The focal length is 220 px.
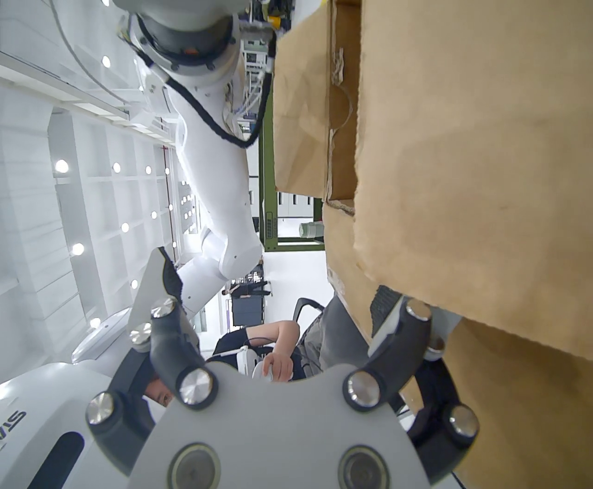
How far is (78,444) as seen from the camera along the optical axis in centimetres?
17.8

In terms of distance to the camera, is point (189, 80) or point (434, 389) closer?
point (434, 389)

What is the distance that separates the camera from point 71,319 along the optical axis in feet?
12.95

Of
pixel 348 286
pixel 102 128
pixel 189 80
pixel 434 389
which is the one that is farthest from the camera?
pixel 102 128

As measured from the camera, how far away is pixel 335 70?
0.26 metres

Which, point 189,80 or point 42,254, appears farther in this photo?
point 42,254

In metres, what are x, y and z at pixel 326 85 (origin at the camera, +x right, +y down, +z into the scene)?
(0.052, -0.191, 0.274)

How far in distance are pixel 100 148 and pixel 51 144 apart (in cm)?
108.4

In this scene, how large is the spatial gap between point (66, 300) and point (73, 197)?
196.7 cm

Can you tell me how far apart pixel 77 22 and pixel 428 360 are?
6.64 meters

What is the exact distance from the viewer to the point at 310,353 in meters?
0.79

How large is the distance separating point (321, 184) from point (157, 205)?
7.44 m

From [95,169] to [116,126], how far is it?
1.40 meters

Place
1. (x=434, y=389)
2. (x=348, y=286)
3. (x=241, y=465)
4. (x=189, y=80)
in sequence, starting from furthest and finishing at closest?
(x=348, y=286)
(x=189, y=80)
(x=434, y=389)
(x=241, y=465)

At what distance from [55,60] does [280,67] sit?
5630mm

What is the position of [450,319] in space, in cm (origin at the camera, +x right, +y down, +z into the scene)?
(5.8, 3.0, 7.4)

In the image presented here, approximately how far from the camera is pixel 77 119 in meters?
4.21

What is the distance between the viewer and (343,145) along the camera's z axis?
28.1 centimetres

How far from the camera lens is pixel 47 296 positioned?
11.725 feet

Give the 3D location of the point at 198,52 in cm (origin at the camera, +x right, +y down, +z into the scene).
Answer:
(-5.7, -12.0, 13.9)

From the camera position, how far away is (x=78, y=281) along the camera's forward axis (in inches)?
167.97

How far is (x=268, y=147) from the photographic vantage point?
33.87 inches
